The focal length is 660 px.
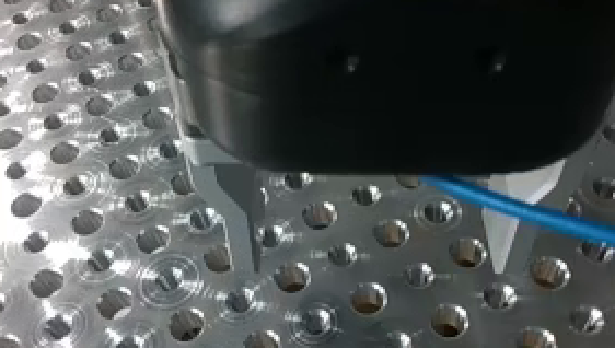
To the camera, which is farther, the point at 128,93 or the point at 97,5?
the point at 97,5

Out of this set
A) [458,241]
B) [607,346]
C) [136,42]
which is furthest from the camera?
[136,42]

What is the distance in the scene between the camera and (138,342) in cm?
16.1

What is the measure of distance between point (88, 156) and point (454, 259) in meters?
0.110

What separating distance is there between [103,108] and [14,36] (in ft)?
0.173

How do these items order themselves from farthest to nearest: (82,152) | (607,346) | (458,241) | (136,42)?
1. (136,42)
2. (82,152)
3. (458,241)
4. (607,346)

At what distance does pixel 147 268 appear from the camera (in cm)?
17.3

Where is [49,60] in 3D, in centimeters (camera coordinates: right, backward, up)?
(-8.6, -22.9, 3.8)

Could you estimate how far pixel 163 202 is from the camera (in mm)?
187

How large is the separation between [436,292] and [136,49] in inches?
5.18

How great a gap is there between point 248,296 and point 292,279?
13 millimetres

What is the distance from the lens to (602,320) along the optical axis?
0.498 ft

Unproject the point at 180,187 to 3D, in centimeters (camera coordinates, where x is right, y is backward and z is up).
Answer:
(-3.6, -19.1, -0.4)

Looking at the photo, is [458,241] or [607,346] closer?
[607,346]

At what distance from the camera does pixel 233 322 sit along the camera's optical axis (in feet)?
0.529

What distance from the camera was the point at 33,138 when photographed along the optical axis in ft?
0.678

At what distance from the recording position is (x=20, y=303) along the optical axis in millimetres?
171

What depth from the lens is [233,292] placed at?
6.57 inches

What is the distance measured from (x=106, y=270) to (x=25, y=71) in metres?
0.088

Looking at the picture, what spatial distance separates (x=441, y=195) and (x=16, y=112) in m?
0.135

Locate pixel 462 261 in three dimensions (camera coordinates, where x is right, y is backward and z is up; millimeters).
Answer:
(41, -173, -23)

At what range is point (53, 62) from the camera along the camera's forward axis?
228mm
